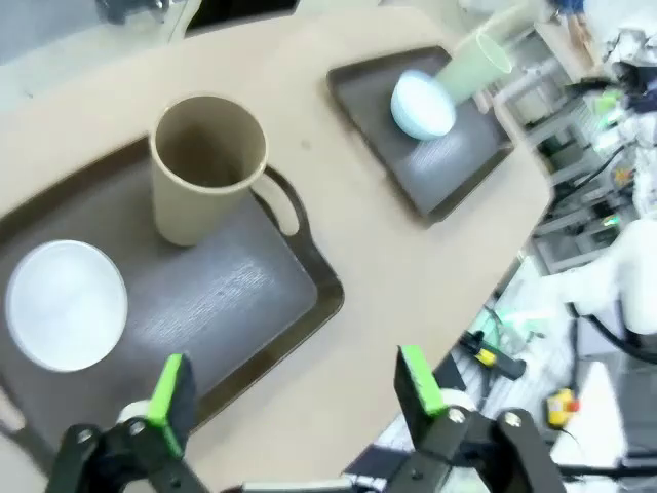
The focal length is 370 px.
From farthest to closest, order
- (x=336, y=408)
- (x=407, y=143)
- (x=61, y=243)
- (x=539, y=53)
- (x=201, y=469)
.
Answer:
1. (x=539, y=53)
2. (x=407, y=143)
3. (x=336, y=408)
4. (x=201, y=469)
5. (x=61, y=243)

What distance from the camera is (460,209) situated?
61.1 centimetres

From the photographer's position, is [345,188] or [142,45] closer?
[345,188]

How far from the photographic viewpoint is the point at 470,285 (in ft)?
1.875

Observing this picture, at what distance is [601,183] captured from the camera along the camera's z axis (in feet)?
5.879

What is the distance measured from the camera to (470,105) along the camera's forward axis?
72.4 cm

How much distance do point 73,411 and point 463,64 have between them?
2.433 feet

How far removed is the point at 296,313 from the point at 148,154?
0.253 meters

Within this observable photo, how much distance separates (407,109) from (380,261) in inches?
9.52

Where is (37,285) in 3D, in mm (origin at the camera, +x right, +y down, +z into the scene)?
(-275, 30, 288)

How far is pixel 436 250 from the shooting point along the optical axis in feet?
1.824

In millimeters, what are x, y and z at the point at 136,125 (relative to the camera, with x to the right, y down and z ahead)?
(-227, -158, 401)

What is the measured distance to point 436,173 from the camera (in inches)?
23.56

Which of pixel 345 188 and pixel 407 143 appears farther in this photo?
pixel 407 143

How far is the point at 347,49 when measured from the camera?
60.9cm

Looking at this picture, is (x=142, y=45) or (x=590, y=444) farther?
(x=142, y=45)

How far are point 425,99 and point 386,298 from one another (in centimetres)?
33.7

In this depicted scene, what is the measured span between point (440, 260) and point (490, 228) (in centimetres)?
16.1

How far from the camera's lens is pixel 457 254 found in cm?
57.6

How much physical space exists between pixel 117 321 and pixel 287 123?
34.5cm

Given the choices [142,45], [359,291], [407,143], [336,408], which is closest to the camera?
[336,408]

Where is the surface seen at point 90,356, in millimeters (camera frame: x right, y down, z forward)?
(-208, 93, 284)

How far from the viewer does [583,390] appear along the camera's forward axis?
81.1cm
